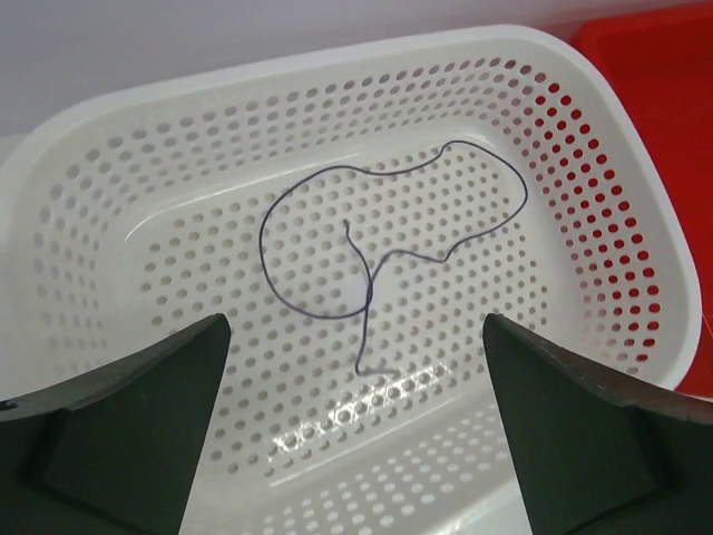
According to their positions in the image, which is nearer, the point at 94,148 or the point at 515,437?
the point at 515,437

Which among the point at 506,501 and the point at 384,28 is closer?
the point at 506,501

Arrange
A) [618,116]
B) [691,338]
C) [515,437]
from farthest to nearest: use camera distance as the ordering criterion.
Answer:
[618,116]
[691,338]
[515,437]

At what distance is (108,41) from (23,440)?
20.6cm

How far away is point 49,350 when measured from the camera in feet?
0.594

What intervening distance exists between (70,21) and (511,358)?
8.83 inches

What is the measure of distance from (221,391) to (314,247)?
0.349 ft

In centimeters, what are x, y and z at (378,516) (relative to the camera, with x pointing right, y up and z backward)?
(1.0, -12.0, -21.6)

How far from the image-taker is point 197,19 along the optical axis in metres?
0.210

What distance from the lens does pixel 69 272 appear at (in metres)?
0.215

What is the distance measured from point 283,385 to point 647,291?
24.2 centimetres

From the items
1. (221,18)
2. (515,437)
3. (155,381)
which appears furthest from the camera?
(221,18)

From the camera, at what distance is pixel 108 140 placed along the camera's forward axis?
0.690 feet

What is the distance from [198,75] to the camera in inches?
8.34

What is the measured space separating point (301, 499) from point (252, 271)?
0.137m

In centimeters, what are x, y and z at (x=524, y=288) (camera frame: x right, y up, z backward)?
(12.4, -1.0, -32.7)

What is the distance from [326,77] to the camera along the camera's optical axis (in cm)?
23.9

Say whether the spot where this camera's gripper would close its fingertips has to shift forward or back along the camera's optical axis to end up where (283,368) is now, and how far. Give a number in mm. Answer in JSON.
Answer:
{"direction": "forward", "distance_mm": 121}

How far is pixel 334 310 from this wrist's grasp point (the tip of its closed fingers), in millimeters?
137

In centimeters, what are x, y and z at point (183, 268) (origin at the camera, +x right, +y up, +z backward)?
(-10.7, 0.4, -26.6)

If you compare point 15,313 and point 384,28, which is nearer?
point 15,313

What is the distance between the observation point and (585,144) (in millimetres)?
297

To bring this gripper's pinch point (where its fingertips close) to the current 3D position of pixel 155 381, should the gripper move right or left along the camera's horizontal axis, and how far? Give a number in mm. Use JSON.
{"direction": "left", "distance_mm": 44}

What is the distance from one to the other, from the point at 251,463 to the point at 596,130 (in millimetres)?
304

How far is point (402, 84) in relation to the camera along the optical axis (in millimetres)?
269

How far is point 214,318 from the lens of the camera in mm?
141

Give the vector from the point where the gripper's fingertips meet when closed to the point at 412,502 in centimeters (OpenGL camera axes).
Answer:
(2.9, -9.7, -6.8)
